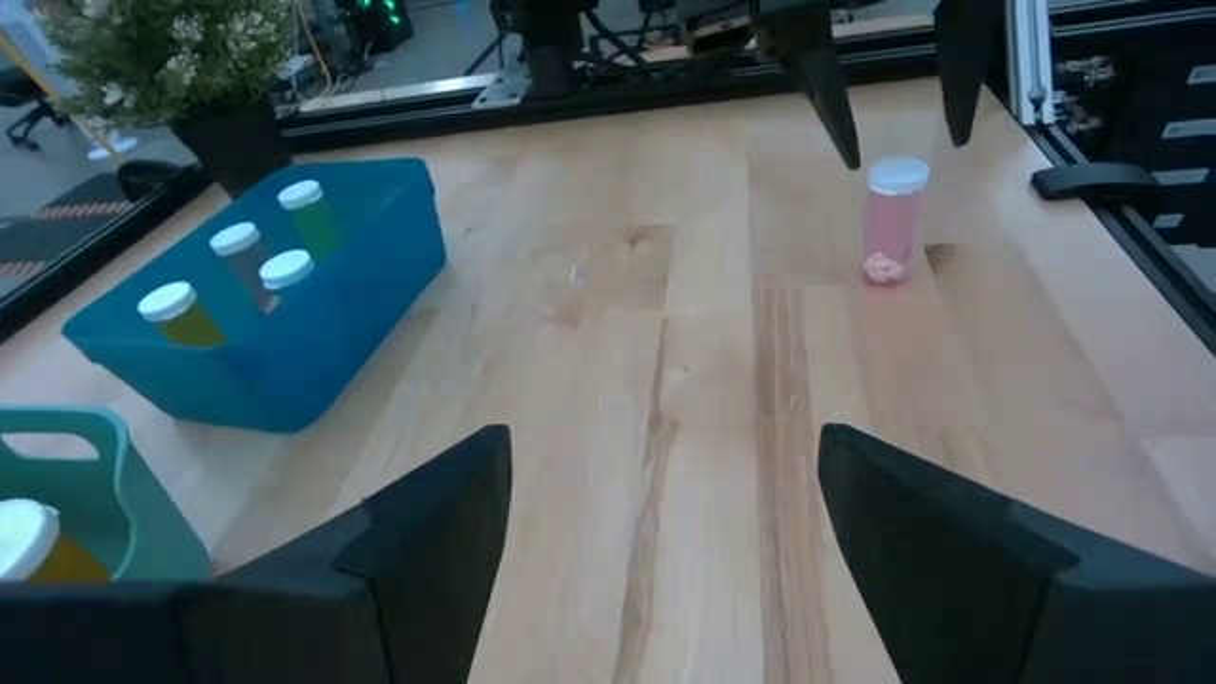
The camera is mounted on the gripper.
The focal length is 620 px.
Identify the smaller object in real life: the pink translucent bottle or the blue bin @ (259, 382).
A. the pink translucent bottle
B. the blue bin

A. the pink translucent bottle

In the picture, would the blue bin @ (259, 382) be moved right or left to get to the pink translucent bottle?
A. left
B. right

B. right

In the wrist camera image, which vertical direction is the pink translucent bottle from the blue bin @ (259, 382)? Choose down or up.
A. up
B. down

A. up

